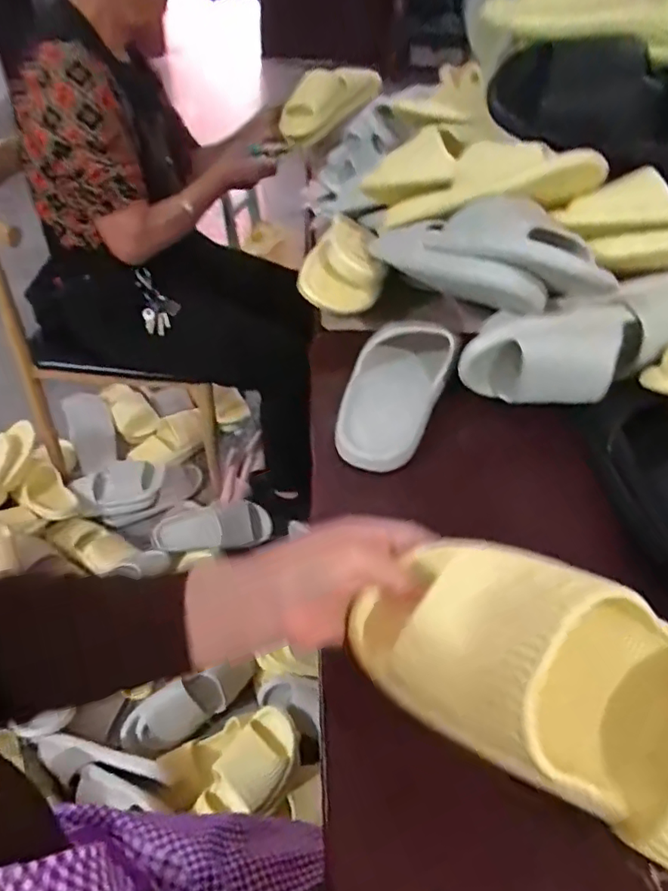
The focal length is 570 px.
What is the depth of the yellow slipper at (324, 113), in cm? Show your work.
Edges: (284, 142), (374, 70)
Actual size parallel to the image plane ≈ 23.7 cm
Size in the image = √((374 − 284)² + (142 − 70)²) = 115 px
Depth = focal length × actual size ÷ size in the image = 570 × 23.7 ÷ 115 = 117.5 cm
